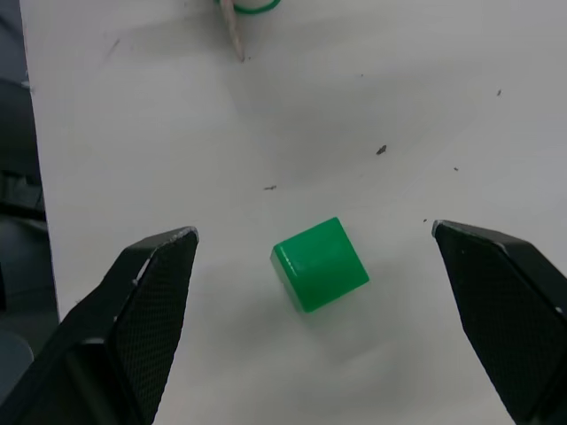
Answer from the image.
Q: Please report the distance between the lens and the surface at x=183, y=23.
(1) 10.9 cm (2) 19.6 cm
A: 2
Q: What's the depth of the surface at x=141, y=382 in this frame?
(1) 3.0 cm (2) 6.4 cm (3) 4.4 cm (4) 9.4 cm
A: 2
Q: Checking: how far is the surface at x=243, y=218 from my camera right now?
(1) 16.2 cm (2) 54.9 cm (3) 29.8 cm
A: 1
Q: Which is nearer to the camera, would you say: the surface at x=539, y=300 or the surface at x=267, y=298?
(1) the surface at x=267, y=298 (2) the surface at x=539, y=300
A: 2
Q: Tell me how far into the scene the surface at x=309, y=358 sits, measured from the camera.
(1) 3.6 cm (2) 7.1 cm (3) 14.0 cm
A: 3
Q: For this image, is the surface at x=301, y=195 less than 30 cm away from the camera?
(1) No (2) Yes
A: 2
